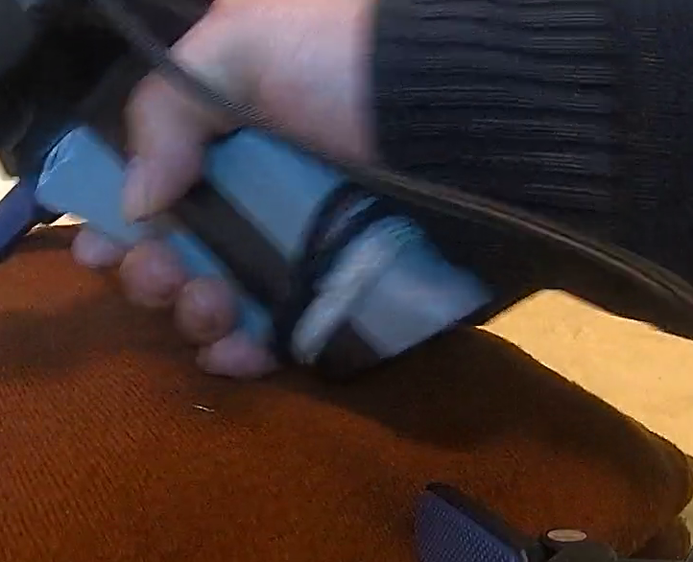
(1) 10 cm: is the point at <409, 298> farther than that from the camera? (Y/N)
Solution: Y
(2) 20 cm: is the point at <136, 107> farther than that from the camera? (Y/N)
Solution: N
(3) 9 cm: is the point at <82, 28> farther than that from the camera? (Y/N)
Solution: Y
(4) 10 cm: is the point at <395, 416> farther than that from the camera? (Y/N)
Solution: Y
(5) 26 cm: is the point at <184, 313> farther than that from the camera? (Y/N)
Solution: N
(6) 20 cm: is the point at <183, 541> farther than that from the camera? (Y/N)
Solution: N
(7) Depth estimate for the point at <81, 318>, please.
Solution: 20.2 cm
